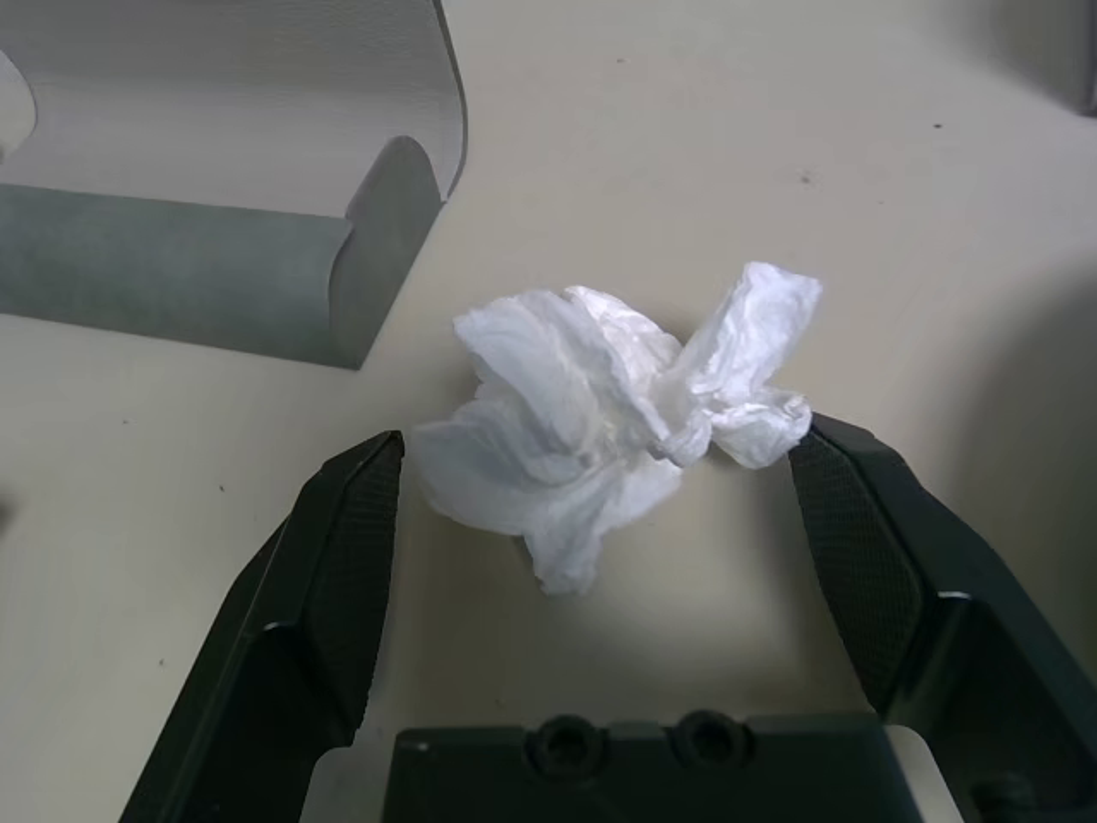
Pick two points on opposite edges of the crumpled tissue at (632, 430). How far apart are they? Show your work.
Actual span ≈ 6.8 cm
Edges: (416, 459), (810, 408)
Span in pixels = √((810 − 416)² + (459 − 408)²) = 397 px
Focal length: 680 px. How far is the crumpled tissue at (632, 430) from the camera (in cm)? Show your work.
Distance from the camera = focal length × actual span ÷ span in pixels = 680 × 6.8 ÷ 397 = 11.6 cm
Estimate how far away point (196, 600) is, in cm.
12.2
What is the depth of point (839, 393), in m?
0.146
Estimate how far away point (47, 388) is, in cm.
15.0
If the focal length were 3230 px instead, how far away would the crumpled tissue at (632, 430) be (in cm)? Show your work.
Distance from the camera = focal length × actual span ÷ span in pixels = 3230 × 6.8 ÷ 397 = 55.3 cm
